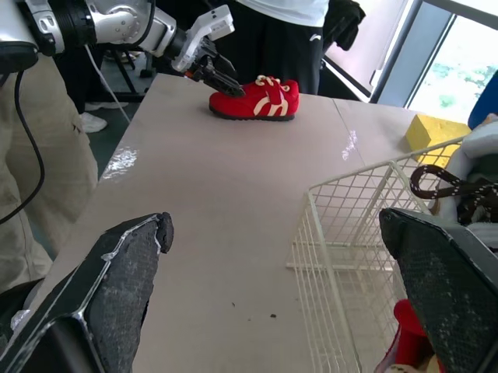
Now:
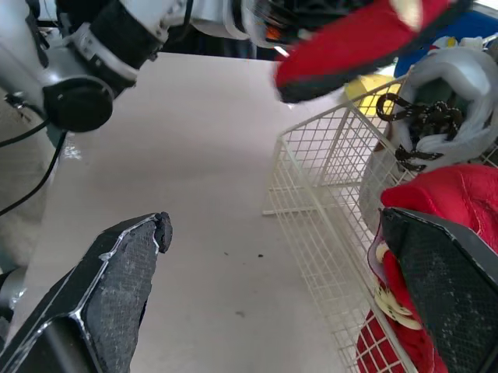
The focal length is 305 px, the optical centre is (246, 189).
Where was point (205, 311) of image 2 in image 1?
[198, 368]
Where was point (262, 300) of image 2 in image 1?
[262, 369]
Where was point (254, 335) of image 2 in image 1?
out of view
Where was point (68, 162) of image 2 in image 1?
[108, 184]
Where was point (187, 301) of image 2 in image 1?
[182, 352]
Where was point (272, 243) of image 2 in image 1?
[288, 303]
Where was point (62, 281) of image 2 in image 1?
on the gripper
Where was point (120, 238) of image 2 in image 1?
on the gripper
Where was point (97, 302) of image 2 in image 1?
on the gripper
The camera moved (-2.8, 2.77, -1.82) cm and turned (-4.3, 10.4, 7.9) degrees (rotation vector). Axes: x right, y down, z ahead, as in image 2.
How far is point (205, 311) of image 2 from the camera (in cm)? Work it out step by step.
In image 1: (198, 368)
Lens distortion: small
Without the rotation = (198, 368) rotated by (4.3, -10.4, -7.9) degrees = (166, 353)
Disparity in y = 353 - 311 = 42 px
Pixels from centre = 353 - 189 = 164 px
Depth = (focal length × move down - pixels from centre × move ahead) / disparity = (305 × 2.77 - 164 × (-1.82)) / 42 = (844.85 - (-298.48)) / 42 = 1143.33 / 42 = 27.2 cm
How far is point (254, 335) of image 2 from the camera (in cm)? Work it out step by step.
In image 1: out of view, so can't triangulate
Depth by eye ≈ 25.4 cm
